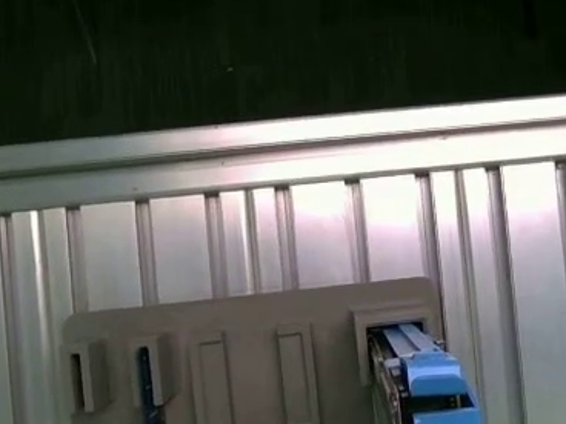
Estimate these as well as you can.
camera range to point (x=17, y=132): 47.1 in
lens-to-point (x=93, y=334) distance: 13.4 in
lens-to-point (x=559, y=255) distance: 12.9 in
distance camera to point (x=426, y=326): 11.3 in
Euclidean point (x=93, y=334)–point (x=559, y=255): 10.3 in
